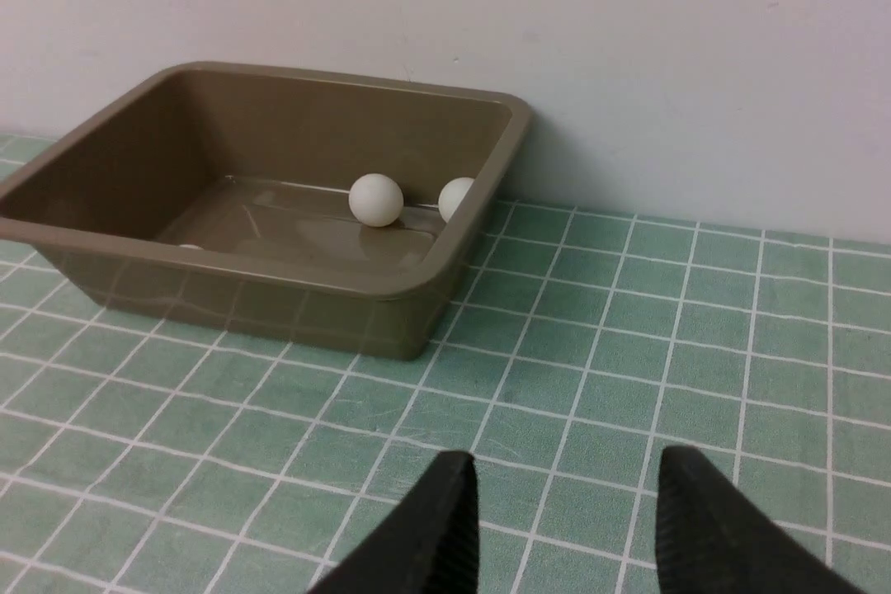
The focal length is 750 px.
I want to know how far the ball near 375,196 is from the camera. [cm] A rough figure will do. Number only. 56
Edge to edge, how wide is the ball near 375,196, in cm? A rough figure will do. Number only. 4
